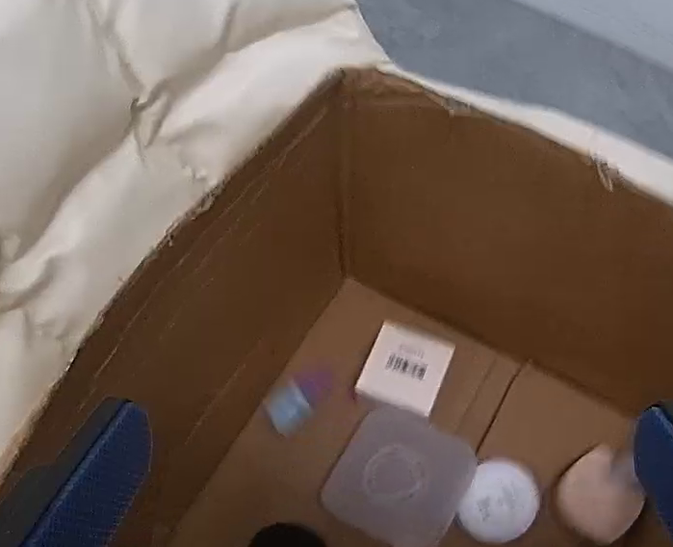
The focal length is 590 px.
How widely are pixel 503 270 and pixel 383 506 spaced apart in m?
0.16

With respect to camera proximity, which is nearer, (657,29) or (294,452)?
(294,452)

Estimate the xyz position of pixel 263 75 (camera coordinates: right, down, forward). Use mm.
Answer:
(-53, -139, 401)

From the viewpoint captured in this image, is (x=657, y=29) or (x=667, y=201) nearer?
(x=667, y=201)

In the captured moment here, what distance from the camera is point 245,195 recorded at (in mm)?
274

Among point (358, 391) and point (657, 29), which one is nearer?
point (358, 391)

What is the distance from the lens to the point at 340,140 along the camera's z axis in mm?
324

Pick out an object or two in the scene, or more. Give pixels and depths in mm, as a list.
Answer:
- white round lid (497, 500): 356 mm
- cardboard box (586, 201): 262 mm
- pale carton (404, 367): 375 mm
- small bottle (297, 400): 418 mm
- frosted square case (400, 477): 352 mm

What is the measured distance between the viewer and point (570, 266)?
30.5 cm

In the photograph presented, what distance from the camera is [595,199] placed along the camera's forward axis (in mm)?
258

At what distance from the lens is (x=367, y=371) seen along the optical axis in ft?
1.24

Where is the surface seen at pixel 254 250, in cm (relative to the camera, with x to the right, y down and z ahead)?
(-4.4, -1.2, 31.3)

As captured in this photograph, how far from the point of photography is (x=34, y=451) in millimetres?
202

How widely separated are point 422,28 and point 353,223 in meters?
0.97

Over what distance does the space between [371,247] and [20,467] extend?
275 millimetres

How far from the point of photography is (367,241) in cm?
40.3

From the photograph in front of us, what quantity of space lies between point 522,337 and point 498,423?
0.209 feet

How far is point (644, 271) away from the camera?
0.899ft
